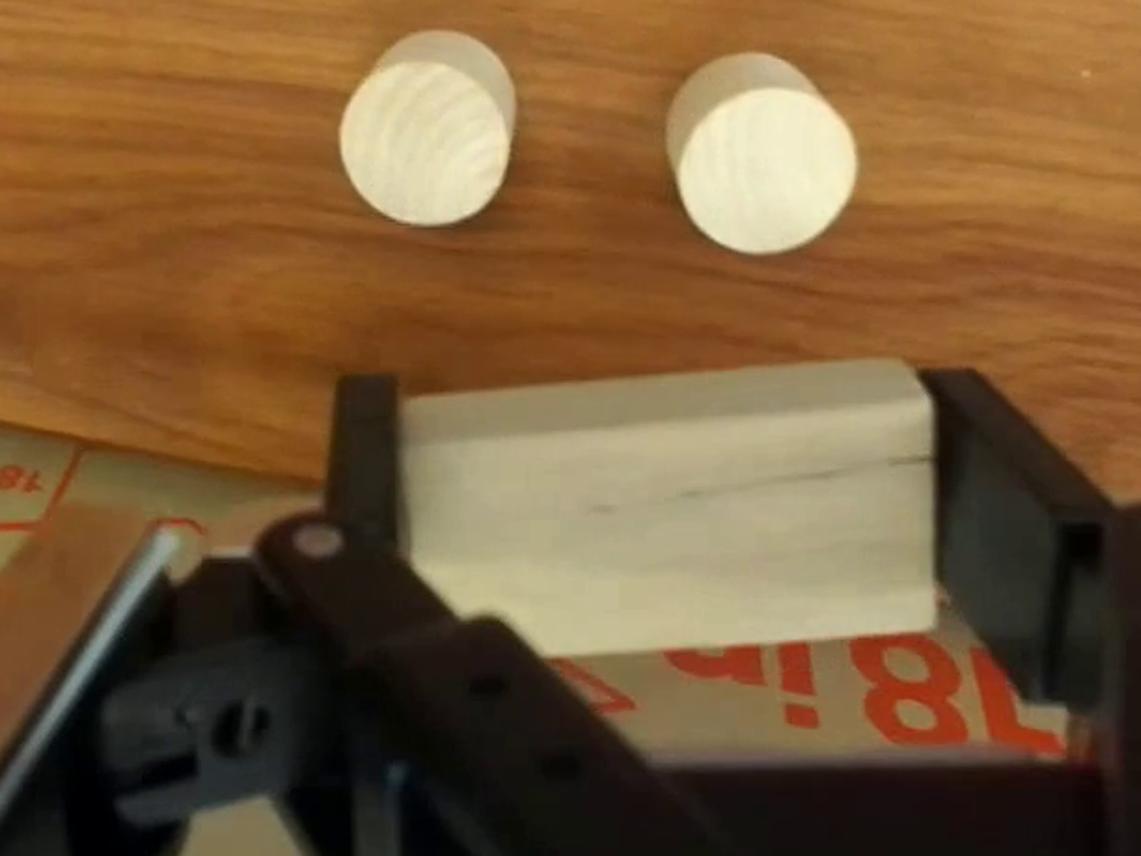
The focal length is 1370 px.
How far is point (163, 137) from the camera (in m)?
0.273
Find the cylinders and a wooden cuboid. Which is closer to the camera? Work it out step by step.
Cylinders: pixel (427, 138), depth ≈ 23.5 cm
Wooden cuboid: pixel (675, 521), depth ≈ 15.6 cm
Comparison: 15.6 < 23.5
Answer: wooden cuboid
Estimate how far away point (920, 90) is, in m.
0.254
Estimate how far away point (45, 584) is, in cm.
11.2
